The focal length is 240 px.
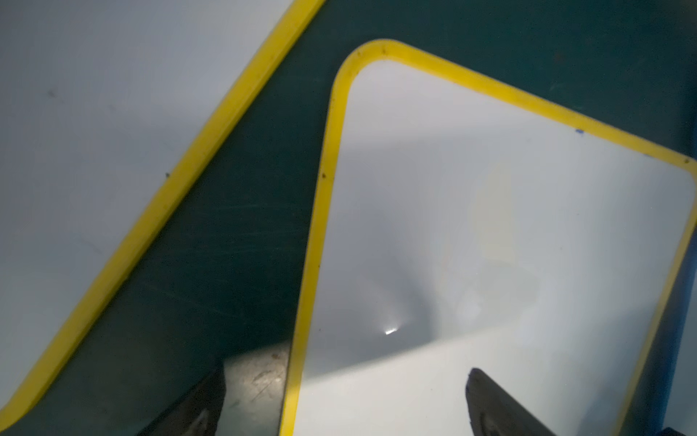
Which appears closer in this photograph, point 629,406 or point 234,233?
point 234,233

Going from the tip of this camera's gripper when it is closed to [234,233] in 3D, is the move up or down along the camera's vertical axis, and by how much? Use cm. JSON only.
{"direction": "up", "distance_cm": 4.9}

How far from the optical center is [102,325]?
0.282 feet

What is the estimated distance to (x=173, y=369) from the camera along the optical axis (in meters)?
0.094

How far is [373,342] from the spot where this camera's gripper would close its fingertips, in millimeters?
20

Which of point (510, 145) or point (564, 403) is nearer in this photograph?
point (510, 145)

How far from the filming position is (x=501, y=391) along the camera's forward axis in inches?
3.05

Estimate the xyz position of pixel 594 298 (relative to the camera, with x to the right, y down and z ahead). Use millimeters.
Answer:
(136, 34, 132)

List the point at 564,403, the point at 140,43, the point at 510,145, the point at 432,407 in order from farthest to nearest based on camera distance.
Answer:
the point at 564,403 → the point at 432,407 → the point at 510,145 → the point at 140,43

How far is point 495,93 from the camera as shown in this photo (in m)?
0.099

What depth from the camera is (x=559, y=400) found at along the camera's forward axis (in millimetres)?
144

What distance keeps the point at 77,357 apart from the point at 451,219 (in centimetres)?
14.9

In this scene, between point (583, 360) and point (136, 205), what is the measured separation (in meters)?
0.230

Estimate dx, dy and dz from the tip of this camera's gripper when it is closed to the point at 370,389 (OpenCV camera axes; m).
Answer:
(0.012, 0.019, 0.019)

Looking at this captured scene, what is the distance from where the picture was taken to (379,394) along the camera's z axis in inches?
4.58

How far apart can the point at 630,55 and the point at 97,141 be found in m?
0.217

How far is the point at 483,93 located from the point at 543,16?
40 millimetres

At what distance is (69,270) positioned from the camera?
0.079 meters

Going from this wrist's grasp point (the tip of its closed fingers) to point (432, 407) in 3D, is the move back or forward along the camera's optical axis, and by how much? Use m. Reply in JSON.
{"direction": "forward", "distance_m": 0.030}

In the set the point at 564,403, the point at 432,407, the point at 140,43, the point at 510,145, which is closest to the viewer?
the point at 140,43

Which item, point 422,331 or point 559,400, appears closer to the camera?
point 422,331

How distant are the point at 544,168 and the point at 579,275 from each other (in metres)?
0.060

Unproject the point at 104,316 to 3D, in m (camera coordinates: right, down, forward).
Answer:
(-0.085, 0.028, 0.085)

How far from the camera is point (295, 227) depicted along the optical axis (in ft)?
0.310

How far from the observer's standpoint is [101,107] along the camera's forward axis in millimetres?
73

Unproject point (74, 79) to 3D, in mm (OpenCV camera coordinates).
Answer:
(-78, -41, 71)

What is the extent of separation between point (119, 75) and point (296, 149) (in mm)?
55
